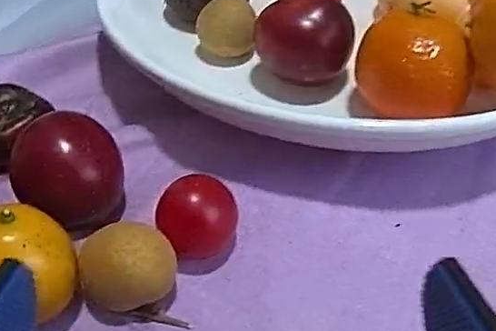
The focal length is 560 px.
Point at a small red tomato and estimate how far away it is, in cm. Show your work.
Pixel: (198, 208)
Opposite edges: (173, 182), (223, 248)
Size in pixels = sqrt((223 - 173)**2 + (248 - 182)**2) = 83 px
Real size ~ 2.6 cm
Depth = focal length * real size / size in pixels = 560 * 2.6 / 83 = 17.5 cm
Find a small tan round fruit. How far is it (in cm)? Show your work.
Pixel: (127, 261)
Opposite edges: (79, 267), (176, 267)
Size in pixels = 176 - 79 = 97 px
Real size ~ 2.9 cm
Depth = focal length * real size / size in pixels = 560 * 2.9 / 97 = 16.7 cm
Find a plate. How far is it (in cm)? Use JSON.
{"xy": [228, 101], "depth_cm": 18.5}
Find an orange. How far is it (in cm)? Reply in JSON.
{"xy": [410, 68], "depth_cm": 19.0}
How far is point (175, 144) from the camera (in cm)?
22.5
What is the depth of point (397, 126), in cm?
16.8
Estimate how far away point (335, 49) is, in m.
0.213
